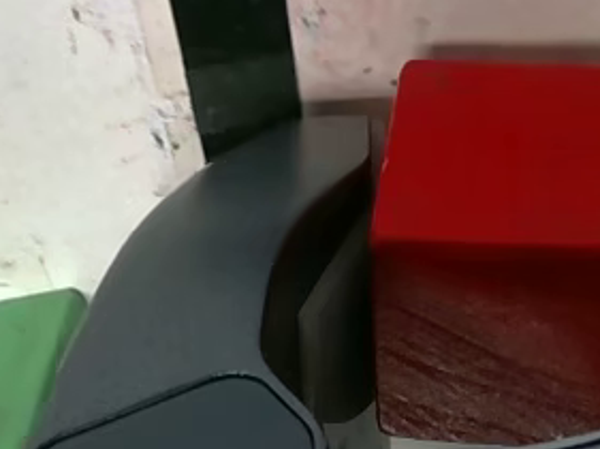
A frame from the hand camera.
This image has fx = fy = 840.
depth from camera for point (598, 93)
Around 11.1 cm.
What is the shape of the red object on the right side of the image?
The red object has a boxy, cube-like shape.
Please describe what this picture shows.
The picture shows a close view of a dark grey gripper beside a red block, with part of a green object at the left edge and a black strip on a pale, marked surface.
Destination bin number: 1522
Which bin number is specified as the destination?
Bin number 1522.
